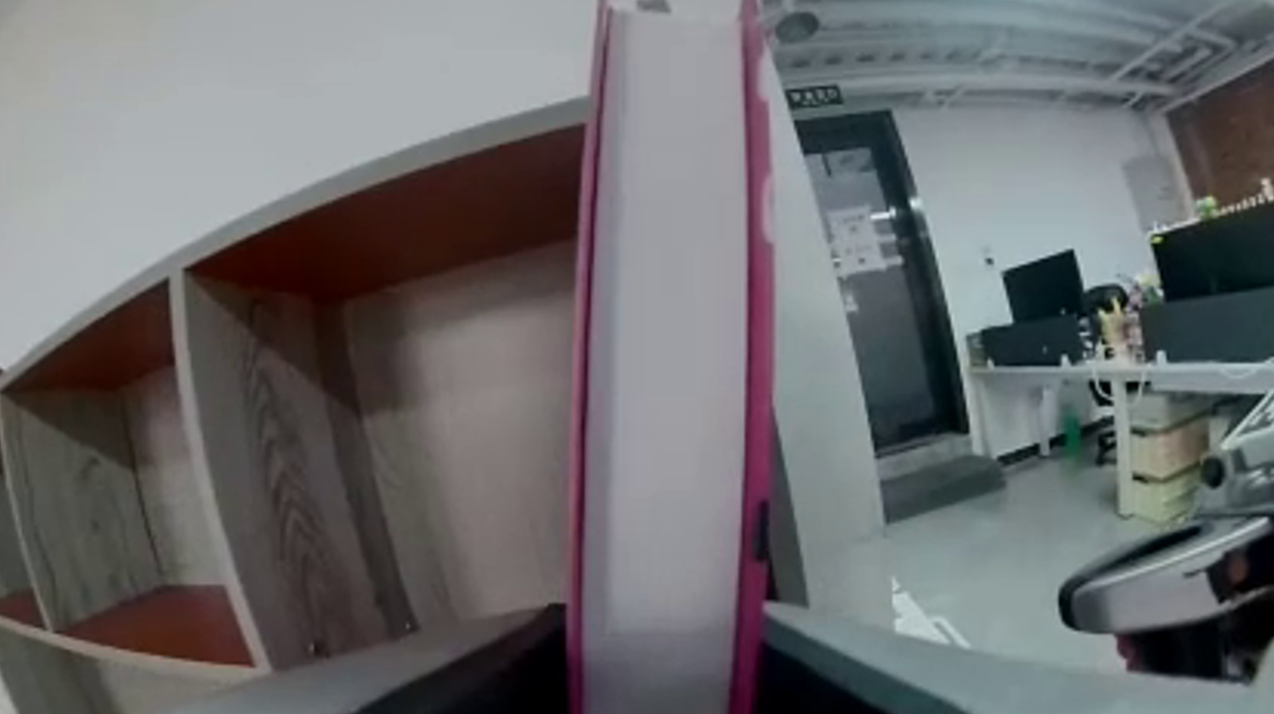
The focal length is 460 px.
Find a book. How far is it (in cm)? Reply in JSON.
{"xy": [675, 527], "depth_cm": 7.9}
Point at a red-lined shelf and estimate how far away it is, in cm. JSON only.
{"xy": [278, 373], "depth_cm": 22.5}
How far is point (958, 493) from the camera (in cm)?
259.5
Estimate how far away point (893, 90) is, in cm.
264.6
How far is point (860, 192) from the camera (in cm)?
306.0
